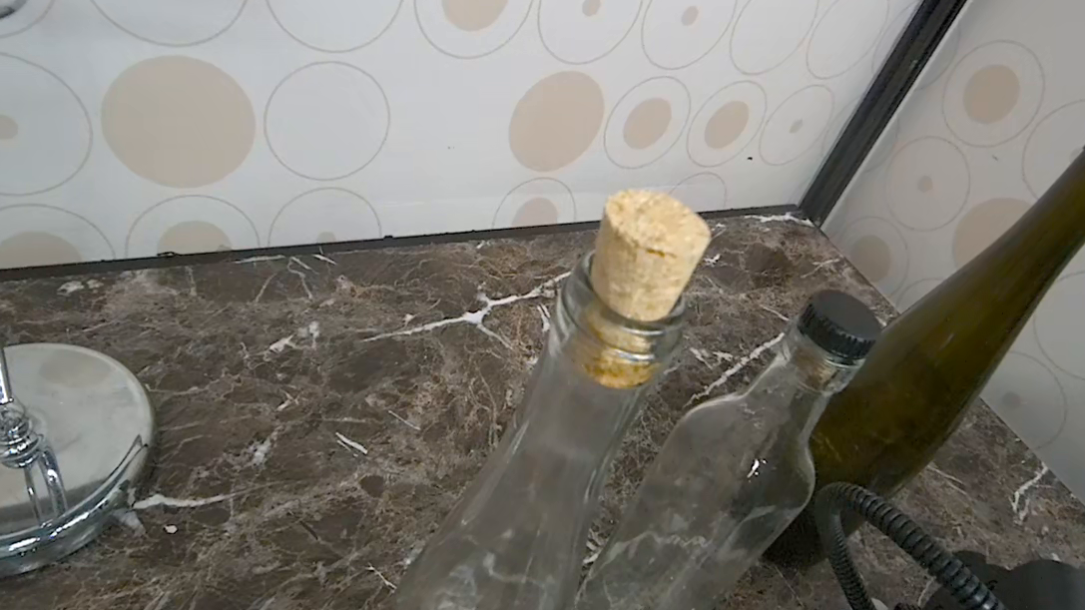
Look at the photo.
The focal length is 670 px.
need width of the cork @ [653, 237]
0.8 in

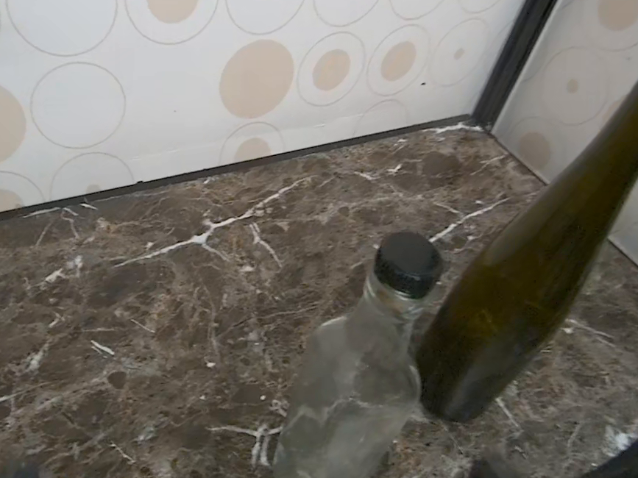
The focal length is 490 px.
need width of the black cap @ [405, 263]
1.1 in

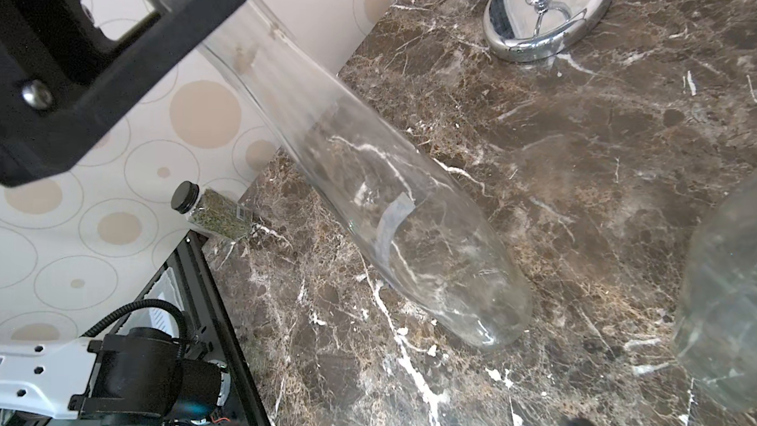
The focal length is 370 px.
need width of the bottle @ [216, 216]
2.3 in

